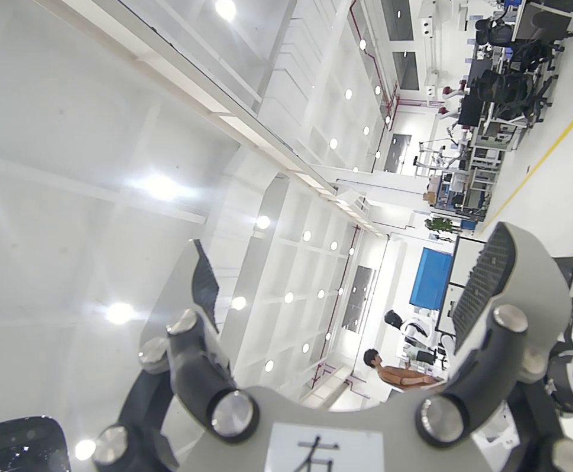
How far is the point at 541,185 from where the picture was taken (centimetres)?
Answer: 274.0 centimetres.
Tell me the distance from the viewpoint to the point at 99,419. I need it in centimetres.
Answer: 334.5 centimetres.
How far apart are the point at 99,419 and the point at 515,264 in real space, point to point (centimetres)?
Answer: 444.0 centimetres.
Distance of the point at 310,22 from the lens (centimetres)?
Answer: 371.1 centimetres.
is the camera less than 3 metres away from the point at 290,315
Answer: Nope.
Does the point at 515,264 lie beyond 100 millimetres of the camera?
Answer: Nope.
